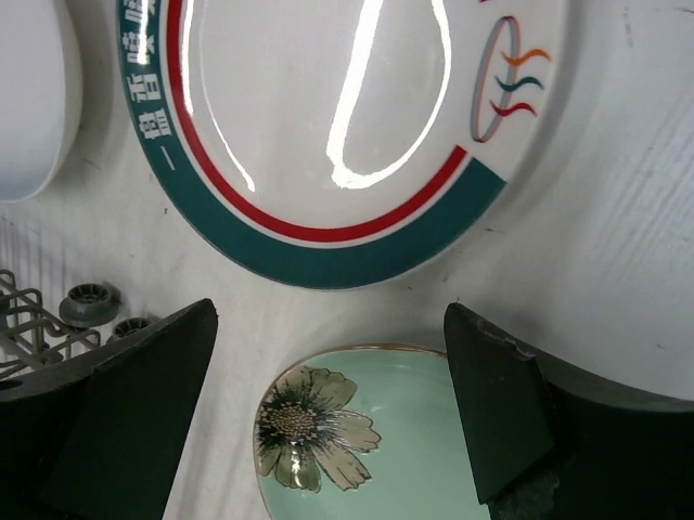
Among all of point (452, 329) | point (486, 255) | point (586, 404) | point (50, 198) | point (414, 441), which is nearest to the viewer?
point (586, 404)

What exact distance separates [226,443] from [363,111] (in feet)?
0.809

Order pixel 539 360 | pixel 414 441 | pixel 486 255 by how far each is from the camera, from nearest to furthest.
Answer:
pixel 539 360 < pixel 486 255 < pixel 414 441

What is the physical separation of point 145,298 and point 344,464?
0.174 m

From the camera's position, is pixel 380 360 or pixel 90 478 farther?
pixel 380 360

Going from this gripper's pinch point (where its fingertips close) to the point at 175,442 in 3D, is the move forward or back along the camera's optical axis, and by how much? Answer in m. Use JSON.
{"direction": "back", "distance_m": 0.034}

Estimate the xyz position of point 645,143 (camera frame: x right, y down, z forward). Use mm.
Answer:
(102, -42, 143)

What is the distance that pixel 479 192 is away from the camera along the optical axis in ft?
0.498

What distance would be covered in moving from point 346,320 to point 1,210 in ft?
1.050

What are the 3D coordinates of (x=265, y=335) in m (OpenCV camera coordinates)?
(-0.049, 0.041, 0.252)

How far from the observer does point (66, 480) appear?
71mm

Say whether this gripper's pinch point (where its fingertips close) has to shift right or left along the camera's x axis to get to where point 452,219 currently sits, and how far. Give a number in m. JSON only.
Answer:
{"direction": "right", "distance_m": 0.046}

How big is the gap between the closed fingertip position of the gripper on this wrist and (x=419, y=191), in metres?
0.064

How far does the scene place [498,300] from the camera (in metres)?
0.183

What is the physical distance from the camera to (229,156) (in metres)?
0.216

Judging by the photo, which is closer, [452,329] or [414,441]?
[452,329]

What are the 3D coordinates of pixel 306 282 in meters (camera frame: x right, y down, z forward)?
(-0.019, 0.007, 0.197)

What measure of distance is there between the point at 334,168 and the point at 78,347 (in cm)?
23.5

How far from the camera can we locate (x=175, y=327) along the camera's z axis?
115 millimetres

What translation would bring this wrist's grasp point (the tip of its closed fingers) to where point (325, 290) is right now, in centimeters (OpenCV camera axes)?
(-0.3, -0.6, 4.2)

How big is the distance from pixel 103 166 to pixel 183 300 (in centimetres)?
10.2

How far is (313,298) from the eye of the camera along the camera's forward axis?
0.227 metres

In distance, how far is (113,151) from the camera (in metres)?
0.266

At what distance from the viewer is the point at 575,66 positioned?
0.479ft

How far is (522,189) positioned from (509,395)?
3.85 inches

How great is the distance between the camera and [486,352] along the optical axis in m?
0.109

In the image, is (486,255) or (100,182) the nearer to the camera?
(486,255)
